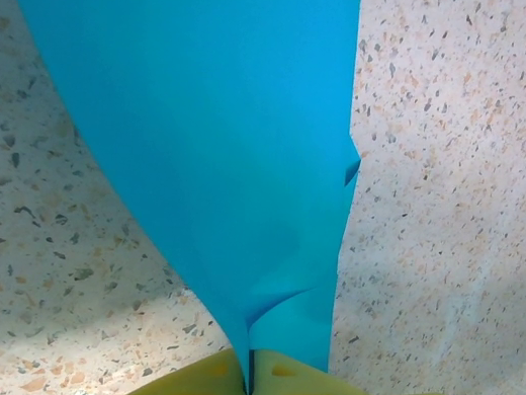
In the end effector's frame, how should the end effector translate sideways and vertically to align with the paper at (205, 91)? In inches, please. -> 0.4 in to the left, 2.3 in up
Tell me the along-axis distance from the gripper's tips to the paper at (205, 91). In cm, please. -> 3.2 cm
